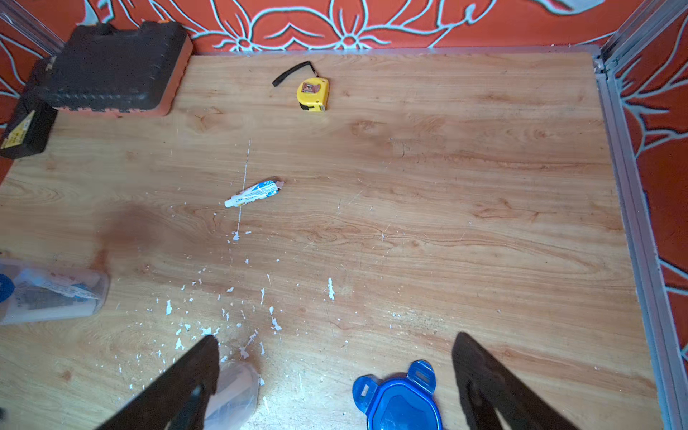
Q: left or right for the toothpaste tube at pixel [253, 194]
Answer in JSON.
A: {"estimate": "left"}
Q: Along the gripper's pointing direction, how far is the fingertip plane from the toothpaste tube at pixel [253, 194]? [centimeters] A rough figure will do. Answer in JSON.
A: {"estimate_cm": 30}
